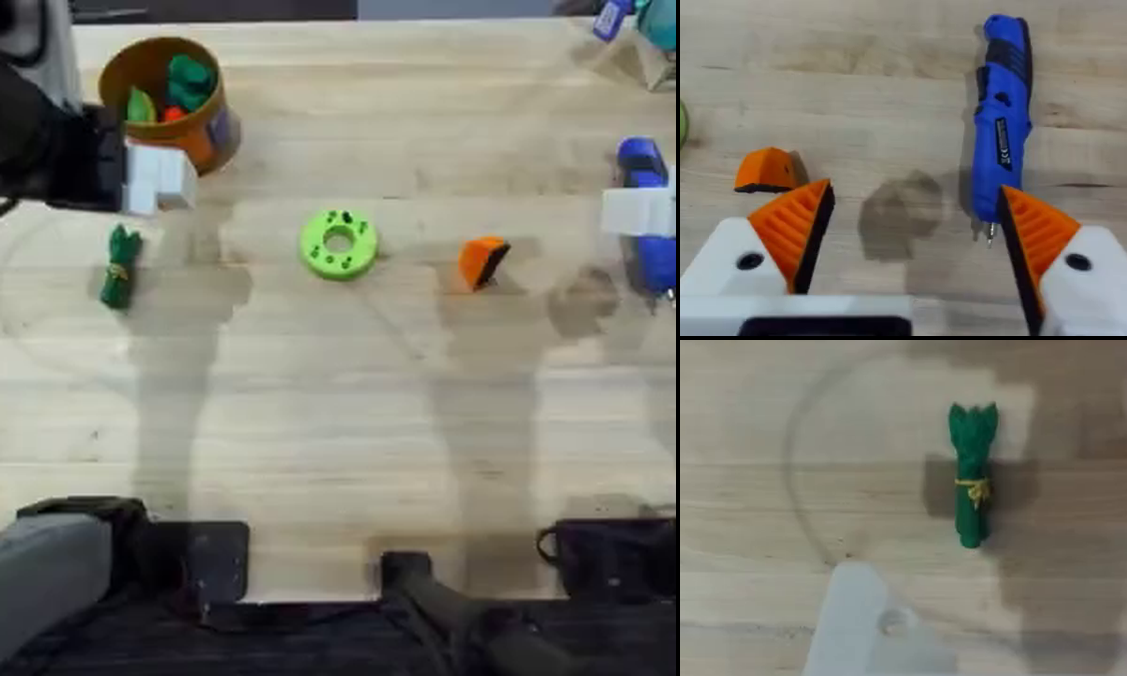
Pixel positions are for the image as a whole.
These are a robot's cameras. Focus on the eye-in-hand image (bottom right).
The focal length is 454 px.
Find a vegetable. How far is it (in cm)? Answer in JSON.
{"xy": [974, 474], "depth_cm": 31.9}
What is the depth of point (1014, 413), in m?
0.33
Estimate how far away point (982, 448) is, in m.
0.32
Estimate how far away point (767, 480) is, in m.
0.36
